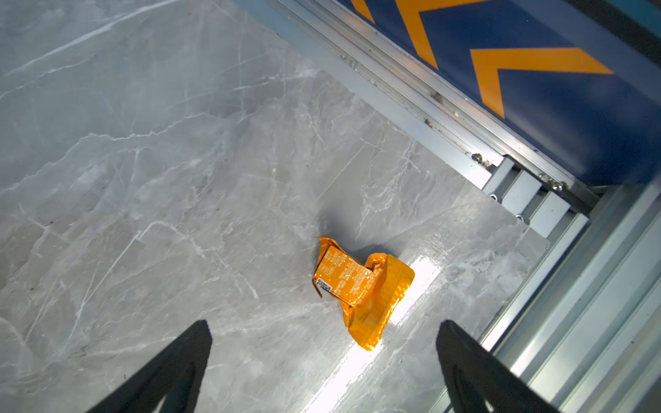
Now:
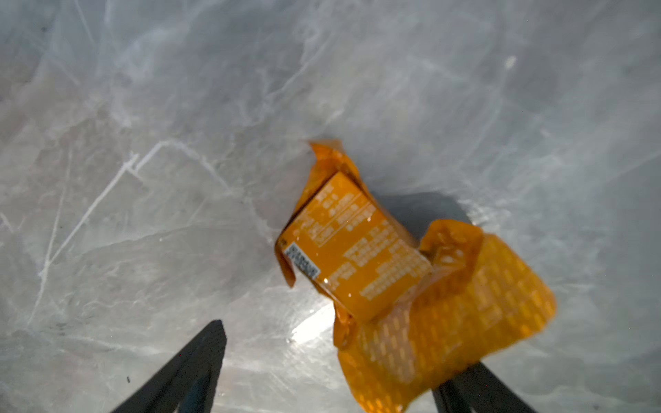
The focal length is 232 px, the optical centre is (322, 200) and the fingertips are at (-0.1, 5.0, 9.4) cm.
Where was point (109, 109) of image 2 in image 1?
[129, 213]
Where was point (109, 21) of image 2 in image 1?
[133, 180]
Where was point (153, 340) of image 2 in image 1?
[142, 338]
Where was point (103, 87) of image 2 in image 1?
[127, 205]
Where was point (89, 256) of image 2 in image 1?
[109, 292]
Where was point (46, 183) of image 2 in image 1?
[92, 256]
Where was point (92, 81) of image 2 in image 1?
[123, 203]
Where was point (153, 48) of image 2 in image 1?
[150, 187]
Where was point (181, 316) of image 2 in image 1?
[160, 314]
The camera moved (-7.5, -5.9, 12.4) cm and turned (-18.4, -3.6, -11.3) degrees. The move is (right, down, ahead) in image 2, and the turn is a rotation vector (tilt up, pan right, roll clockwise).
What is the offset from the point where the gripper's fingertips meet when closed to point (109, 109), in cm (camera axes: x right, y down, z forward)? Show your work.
In image 1: (129, 213)
Lens distortion: small
With the camera's turn undone = (129, 213) rotated by (18.4, 3.6, 11.3) degrees = (150, 101)
Shift in x = 150 - 109 = 41 px
Pixels from centre = 150 - 322 = -172 px
Depth = (focal length * move right - pixels from centre * move ahead) / shift = (232 * (-7.5) - (-172) * 12.4) / 41 = (-1740 - (-2132.8)) / 41 = 392.8 / 41 = 9.6 cm
Right of the camera ≈ -8.8 cm
Down from the camera ≈ -3.5 cm
From the fingertips = (right, down, depth) - fingertips = (-8.8, -3.5, 9.6) - (-0.1, 5.0, 9.4) = (-8.7, -8.5, 0.2) cm
If I closed now, would that point be between the fingertips? no
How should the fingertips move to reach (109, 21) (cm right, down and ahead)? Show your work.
In image 1: (133, 180)
Lens distortion: small
With the camera's turn undone = (133, 180) rotated by (18.4, 3.6, 11.3) degrees = (153, 64)
Shift in x = 153 - 109 = 44 px
Pixels from centre = 153 - 322 = -169 px
Depth = (focal length * move right - pixels from centre * move ahead) / shift = (232 * (-7.5) - (-169) * 12.4) / 44 = (-1740 - (-2095.6)) / 44 = 355.6 / 44 = 8.1 cm
Right of the camera ≈ -7.4 cm
Down from the camera ≈ -5.8 cm
From the fingertips = (right, down, depth) - fingertips = (-7.4, -5.8, 8.1) - (-0.1, 5.0, 9.4) = (-7.3, -10.8, -1.3) cm
If I closed now, would that point be between the fingertips? no
